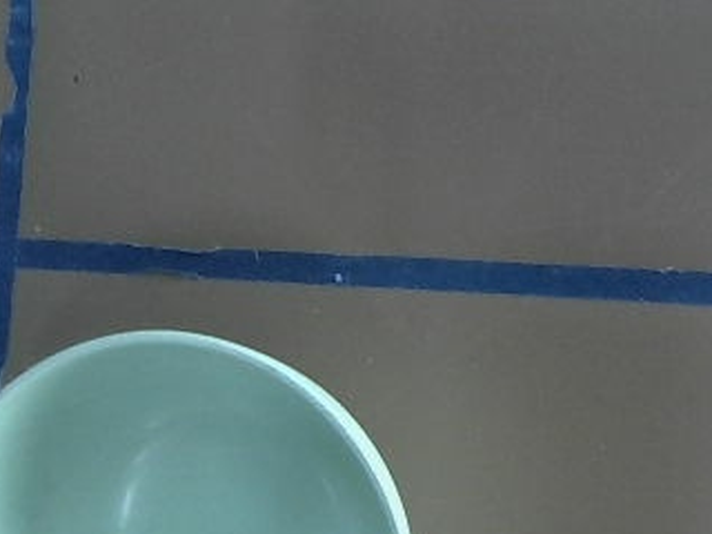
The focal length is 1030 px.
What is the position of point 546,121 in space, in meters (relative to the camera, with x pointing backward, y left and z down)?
(-0.308, -0.058, -0.044)

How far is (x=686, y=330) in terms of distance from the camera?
0.298 metres

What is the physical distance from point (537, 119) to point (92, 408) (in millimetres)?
156

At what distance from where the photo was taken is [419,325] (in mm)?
320

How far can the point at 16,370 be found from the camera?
13.97 inches

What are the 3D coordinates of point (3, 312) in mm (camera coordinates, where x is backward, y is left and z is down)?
(-355, 114, 14)

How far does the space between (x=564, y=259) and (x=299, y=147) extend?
9.1 cm

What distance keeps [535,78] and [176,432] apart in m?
0.154

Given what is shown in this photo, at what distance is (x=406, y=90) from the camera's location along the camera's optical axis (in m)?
0.319

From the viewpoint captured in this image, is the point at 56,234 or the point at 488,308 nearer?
the point at 488,308

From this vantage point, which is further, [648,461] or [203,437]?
[203,437]

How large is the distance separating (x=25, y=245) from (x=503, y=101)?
16.4cm

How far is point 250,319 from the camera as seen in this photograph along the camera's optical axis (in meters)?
0.334

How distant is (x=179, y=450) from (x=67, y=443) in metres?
0.032

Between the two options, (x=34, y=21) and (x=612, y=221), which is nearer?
(x=612, y=221)

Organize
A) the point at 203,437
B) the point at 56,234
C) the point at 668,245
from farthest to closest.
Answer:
the point at 56,234, the point at 203,437, the point at 668,245

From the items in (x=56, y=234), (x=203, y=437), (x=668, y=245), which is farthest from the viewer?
(x=56, y=234)

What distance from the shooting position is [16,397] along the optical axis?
0.294 m

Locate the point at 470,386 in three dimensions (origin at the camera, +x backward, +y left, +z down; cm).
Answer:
(-31.6, -3.5, 3.6)

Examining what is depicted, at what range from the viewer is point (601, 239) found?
304 mm

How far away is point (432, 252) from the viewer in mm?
318

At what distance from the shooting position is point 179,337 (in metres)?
0.280

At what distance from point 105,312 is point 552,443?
0.488 ft
